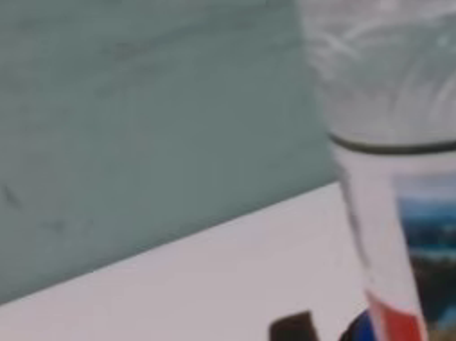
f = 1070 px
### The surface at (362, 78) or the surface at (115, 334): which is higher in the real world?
the surface at (362, 78)

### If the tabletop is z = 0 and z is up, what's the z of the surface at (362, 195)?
0.121 m

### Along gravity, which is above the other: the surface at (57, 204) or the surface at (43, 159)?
the surface at (43, 159)

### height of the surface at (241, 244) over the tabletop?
0.000 m

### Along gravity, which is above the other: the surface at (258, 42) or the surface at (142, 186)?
the surface at (258, 42)

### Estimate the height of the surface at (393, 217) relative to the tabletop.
0.118 m

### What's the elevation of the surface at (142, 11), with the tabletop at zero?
0.114 m

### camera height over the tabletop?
0.201 m

